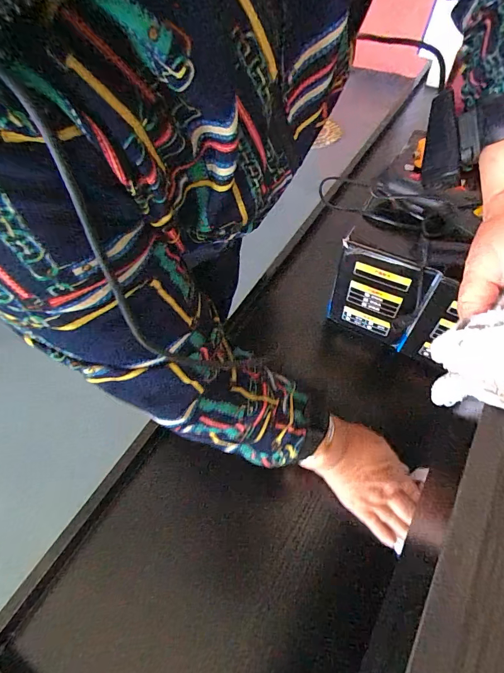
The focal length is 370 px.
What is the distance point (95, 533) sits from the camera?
438mm

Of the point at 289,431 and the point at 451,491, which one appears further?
the point at 451,491

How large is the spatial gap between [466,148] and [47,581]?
586 millimetres

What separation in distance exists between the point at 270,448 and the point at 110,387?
174mm

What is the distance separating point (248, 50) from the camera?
16.4 centimetres

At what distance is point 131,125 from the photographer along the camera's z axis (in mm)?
148

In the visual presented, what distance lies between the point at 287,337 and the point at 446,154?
0.386 metres

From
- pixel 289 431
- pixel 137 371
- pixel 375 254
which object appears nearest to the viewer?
pixel 137 371

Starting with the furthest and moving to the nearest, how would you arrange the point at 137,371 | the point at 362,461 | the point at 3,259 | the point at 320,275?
1. the point at 320,275
2. the point at 362,461
3. the point at 137,371
4. the point at 3,259

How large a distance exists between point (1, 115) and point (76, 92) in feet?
0.086

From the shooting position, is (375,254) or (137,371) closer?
(137,371)

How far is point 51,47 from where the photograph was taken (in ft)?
0.401

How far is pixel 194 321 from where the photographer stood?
26.8cm

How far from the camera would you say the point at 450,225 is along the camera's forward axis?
451 millimetres

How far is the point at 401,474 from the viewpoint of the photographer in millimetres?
435

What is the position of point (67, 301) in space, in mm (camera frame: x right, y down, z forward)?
(-93, -18, 185)

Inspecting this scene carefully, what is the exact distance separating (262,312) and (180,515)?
1.118ft

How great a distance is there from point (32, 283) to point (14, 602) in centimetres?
41.5

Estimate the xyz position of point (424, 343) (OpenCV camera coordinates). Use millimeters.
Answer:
(249, 10, 527)

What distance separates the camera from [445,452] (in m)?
0.523

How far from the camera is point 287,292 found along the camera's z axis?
0.655 meters

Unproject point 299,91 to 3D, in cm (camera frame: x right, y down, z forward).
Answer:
(2.9, -15.0, 22.5)

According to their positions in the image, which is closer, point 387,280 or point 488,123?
point 488,123
